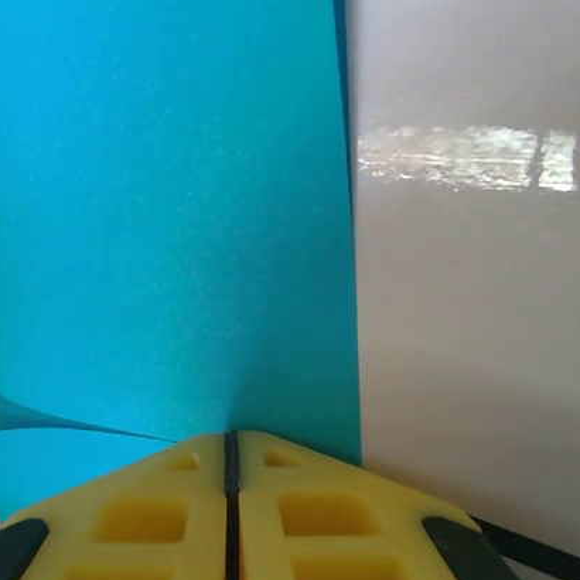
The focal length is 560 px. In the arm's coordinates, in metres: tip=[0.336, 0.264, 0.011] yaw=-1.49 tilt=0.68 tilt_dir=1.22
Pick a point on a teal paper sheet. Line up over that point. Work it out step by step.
Teal paper sheet: at (132, 71)
Where the gripper would land: (238, 457)
Error right in the picture ≈ -0.015 m
Error up in the picture ≈ 0.063 m
Picture right, in the arm's axes = (cos(yaw), sin(yaw)) = (cos(-1.49), sin(-1.49)) = (0.081, -0.997)
Picture up, in the arm's axes = (-sin(yaw), cos(yaw)) = (0.997, 0.081)
Move = error right × picture right + error up × picture up = -0.015 × (0.081, -0.997) + 0.063 × (0.997, 0.081) = (0.062, 0.020) m
Target = tip + move = (0.336, 0.264) + (0.062, 0.020) = (0.398, 0.284) m
Length of the move = √(0.062² + 0.020²) = 0.065 m
Lined up to begin with (within 0.02 m)? 0.065 ≥ 0.02, so no
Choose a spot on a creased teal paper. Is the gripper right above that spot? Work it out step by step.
Creased teal paper: at (10, 468)
Where the gripper would land: (238, 457)
Error right in the picture ≈ -0.068 m
Error up in the picture ≈ -0.026 m
Picture right, in the arm's axes = (cos(yaw), sin(yaw)) = (cos(-1.49), sin(-1.49)) = (0.081, -0.997)
Picture up, in the arm's axes = (-sin(yaw), cos(yaw)) = (0.997, 0.081)
Move = error right × picture right + error up × picture up = -0.068 × (0.081, -0.997) + (-0.026) × (0.997, 0.081) = (-0.031, 0.066) m
Target = tip + move = (0.336, 0.264) + (-0.031, 0.066) = (0.305, 0.330) m
Length of the move = √((-0.031)² + 0.066²) = 0.073 m
Lined up (within 0.02 m)? 0.073 ≥ 0.02, so no
